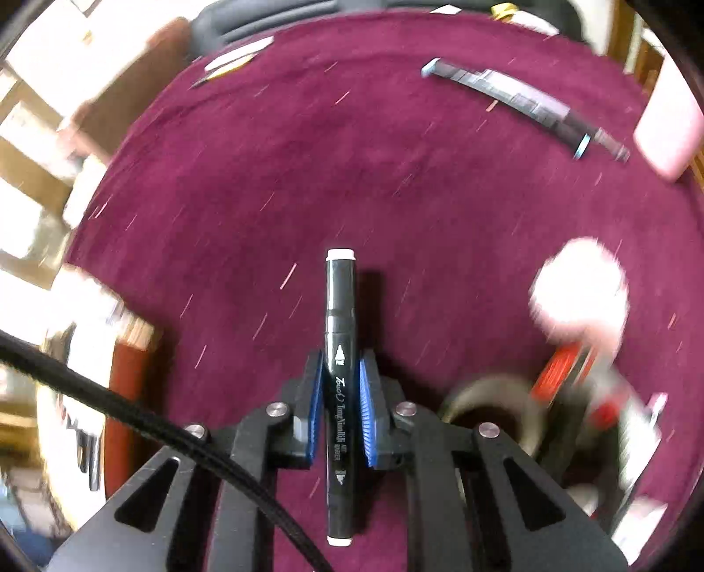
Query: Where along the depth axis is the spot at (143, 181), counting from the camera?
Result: around 26.1 centimeters
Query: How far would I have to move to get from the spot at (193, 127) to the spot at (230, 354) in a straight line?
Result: around 29.2 centimeters
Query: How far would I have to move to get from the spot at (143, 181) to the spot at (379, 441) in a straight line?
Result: around 37.3 centimeters
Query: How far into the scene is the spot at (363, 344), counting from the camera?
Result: around 13.7 centimeters
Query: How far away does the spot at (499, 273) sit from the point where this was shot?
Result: around 12.7 centimeters
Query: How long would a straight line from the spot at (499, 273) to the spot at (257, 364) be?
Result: around 14.5 centimeters
